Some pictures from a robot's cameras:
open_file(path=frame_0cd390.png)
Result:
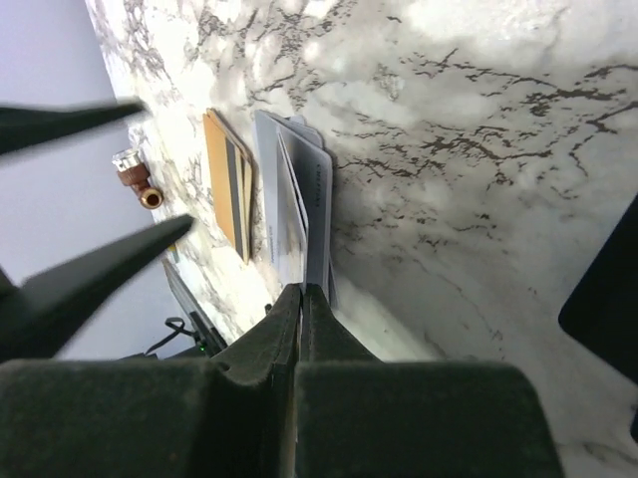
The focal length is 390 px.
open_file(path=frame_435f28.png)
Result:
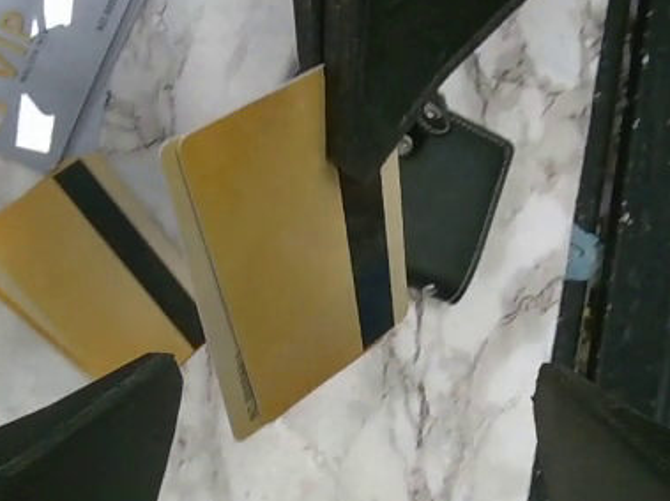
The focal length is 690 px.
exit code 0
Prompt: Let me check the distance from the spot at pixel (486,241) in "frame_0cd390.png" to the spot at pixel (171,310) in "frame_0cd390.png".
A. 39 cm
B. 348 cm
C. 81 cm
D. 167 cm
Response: C

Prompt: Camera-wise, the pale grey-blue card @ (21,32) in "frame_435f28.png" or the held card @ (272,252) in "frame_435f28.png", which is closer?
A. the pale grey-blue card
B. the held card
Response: B

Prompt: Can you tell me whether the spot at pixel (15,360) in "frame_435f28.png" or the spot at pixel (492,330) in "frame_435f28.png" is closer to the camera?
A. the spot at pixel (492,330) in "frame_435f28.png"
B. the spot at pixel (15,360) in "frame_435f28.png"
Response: B

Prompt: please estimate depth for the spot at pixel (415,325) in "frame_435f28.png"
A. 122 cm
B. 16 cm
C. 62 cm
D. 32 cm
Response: D

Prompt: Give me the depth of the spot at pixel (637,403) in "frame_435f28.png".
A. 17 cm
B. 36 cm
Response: B

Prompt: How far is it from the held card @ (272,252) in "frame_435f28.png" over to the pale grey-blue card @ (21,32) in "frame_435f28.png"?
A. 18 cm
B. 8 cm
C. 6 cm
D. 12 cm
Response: A

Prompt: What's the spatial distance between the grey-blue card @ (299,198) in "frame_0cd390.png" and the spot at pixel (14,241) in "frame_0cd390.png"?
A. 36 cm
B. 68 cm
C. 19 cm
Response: B

